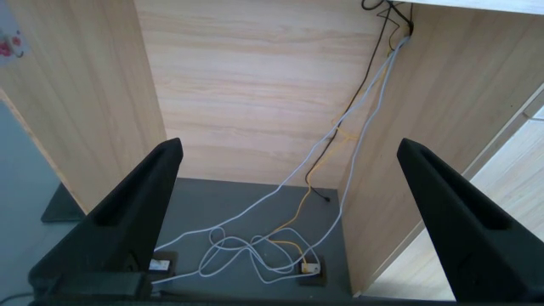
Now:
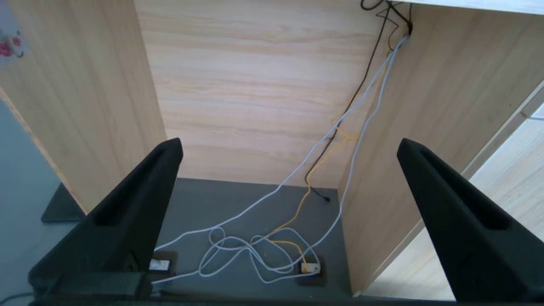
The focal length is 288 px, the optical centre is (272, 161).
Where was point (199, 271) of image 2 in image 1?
[199, 271]
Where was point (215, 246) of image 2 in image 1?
[215, 247]
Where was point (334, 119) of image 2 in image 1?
[334, 119]
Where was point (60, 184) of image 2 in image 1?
[60, 184]
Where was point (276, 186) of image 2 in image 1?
[276, 186]
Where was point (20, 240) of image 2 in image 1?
[20, 239]
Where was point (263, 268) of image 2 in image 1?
[263, 268]
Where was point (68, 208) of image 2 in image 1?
[68, 208]
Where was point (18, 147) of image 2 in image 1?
[18, 147]
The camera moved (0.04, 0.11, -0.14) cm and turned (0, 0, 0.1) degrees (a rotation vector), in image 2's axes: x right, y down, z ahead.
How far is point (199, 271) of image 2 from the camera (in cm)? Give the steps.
Match in image 1: (199, 271)
Lens distortion: small
With the camera's turn undone = (199, 271) rotated by (0, 0, -0.1) degrees = (199, 271)
Disparity in x = 199 - 199 = 0 px, too small to triangulate
Depth ≈ 100.9 cm
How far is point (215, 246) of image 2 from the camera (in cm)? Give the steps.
Match in image 1: (215, 247)
Lens distortion: small
With the camera's turn undone = (215, 247) rotated by (0, 0, -0.1) degrees = (215, 247)
Disparity in y = 247 - 246 = 1 px, too small to triangulate
Depth ≈ 106.4 cm
